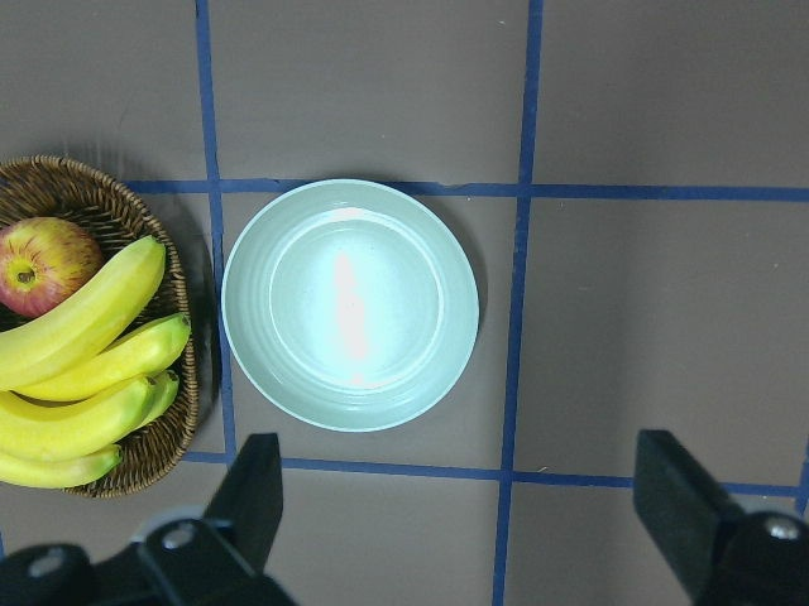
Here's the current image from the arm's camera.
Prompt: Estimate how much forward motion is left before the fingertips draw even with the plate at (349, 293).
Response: 12.0 inches

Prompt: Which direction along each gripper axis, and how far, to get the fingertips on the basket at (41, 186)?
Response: 11.9 inches to the left, 2.5 inches up, 12.0 inches forward

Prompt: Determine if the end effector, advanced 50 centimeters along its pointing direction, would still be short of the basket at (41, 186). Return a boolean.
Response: False

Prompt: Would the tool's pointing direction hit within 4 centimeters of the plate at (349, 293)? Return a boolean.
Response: False

